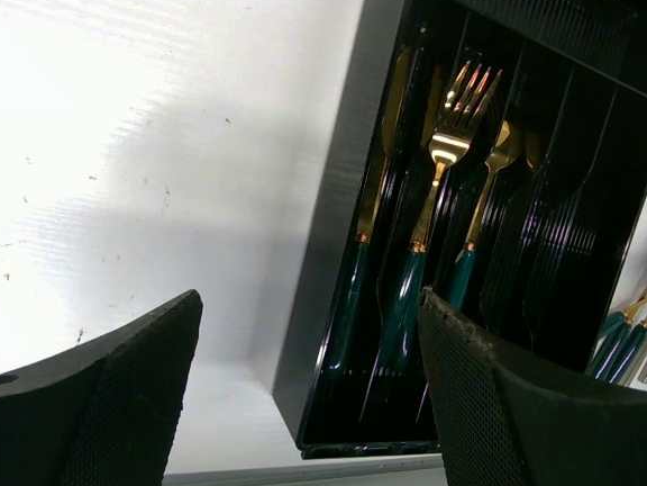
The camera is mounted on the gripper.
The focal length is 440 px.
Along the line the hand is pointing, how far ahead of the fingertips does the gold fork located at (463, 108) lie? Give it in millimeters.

About 129 mm, forward only.

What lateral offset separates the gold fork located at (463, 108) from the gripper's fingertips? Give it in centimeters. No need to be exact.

Something like 8 cm to the right.

